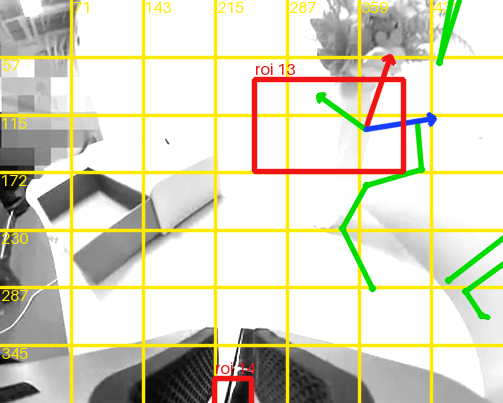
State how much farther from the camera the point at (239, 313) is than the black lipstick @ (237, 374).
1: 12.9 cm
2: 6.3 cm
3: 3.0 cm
2
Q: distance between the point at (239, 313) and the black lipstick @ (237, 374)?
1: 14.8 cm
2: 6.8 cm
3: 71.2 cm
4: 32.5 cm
2
